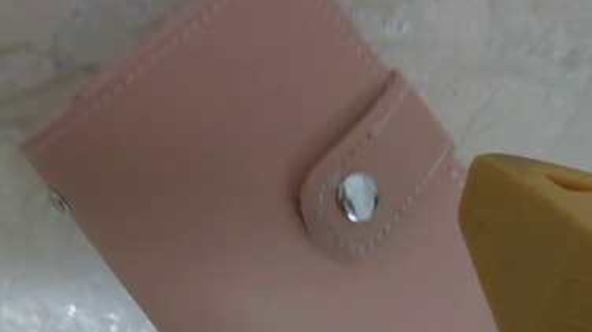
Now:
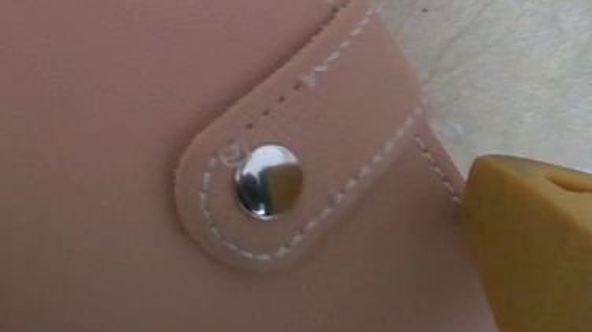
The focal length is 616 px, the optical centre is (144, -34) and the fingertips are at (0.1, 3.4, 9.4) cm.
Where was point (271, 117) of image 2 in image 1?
[355, 155]
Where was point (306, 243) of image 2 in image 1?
[387, 237]
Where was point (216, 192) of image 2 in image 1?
[327, 206]
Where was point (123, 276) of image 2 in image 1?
[273, 267]
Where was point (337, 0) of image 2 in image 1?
[386, 80]
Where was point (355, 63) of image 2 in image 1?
[402, 120]
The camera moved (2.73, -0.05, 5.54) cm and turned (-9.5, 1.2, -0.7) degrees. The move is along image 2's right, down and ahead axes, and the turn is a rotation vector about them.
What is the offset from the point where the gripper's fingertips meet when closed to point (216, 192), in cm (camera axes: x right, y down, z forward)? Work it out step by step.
In image 1: (327, 206)
Lens distortion: small
Corrected for the turn = (327, 206) rotated by (9.5, -1.2, 0.7) degrees = (302, 96)
Shift in y = 96 − 192 = -96 px
Pixels from centre = 96 − (-34) = 130 px
Depth = (focal length × move down − pixels from centre × move ahead) ÷ shift = (616 × (-0.05) − 130 × 5.54) ÷ (-96) = (-30.8 − 720.2) ÷ (-96) = -751 ÷ (-96) = 7.8 cm
Right of the camera = (x − centre x) × depth ÷ focal length = (216 − 144) × 7.8 ÷ 616 = 0.9 cm
Down from the camera = (y − centre y) × depth ÷ focal length = (192 − (-34)) × 7.8 ÷ 616 = 2.9 cm
Offset = (right, down, depth) − fingertips = (0.9, 2.9, 7.8) − (0.1, 3.4, 9.4) = (0.8, -0.5, -1.6) cm
Is that point where the fingertips would close? maybe
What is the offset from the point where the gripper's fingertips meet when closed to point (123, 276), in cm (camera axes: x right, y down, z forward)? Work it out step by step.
In image 1: (273, 267)
Lens distortion: small
Corrected for the turn = (273, 267) rotated by (9.5, -1.2, 0.7) degrees = (249, 149)
Shift in y = 149 − 276 = -127 px
Pixels from centre = 149 − (-34) = 183 px
Depth = (focal length × move down − pixels from centre × move ahead) ÷ shift = (616 × (-0.05) − 183 × 5.54) ÷ (-127) = (-30.8 − 1013.82) ÷ (-127) = -1044.62 ÷ (-127) = 8.2 cm
Right of the camera = (x − centre x) × depth ÷ focal length = (123 − 144) × 8.2 ÷ 616 = -0.3 cm
Down from the camera = (y − centre y) × depth ÷ focal length = (276 − (-34)) × 8.2 ÷ 616 = 4.1 cm
Offset = (right, down, depth) − fingertips = (-0.3, 4.1, 8.2) − (0.1, 3.4, 9.4) = (-0.4, 0.7, -1.2) cm
Is that point where the fingertips would close? yes
